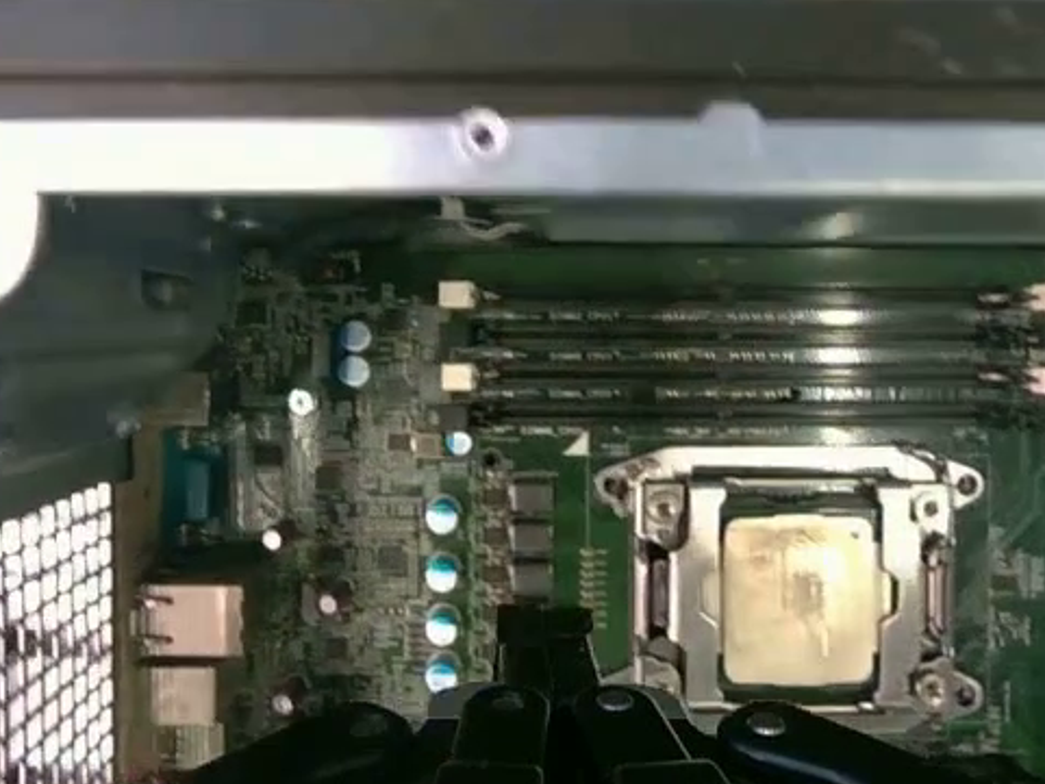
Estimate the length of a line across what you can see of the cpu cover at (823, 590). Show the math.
Physical size ≈ 8.2 cm
Edges: (633, 590), (952, 590)
Apparent size = 952 − 633 = 319 px
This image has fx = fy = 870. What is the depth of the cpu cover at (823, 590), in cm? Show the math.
Depth = focal length × physical size ÷ apparent size = 870 × 8.2 ÷ 319 = 22.4 cm
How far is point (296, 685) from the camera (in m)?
0.22
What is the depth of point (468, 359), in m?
0.21
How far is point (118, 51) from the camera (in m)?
0.08
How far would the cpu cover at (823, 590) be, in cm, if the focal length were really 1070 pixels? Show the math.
Depth = focal length × physical size ÷ apparent size = 1070 × 8.2 ÷ 319 = 27.5 cm
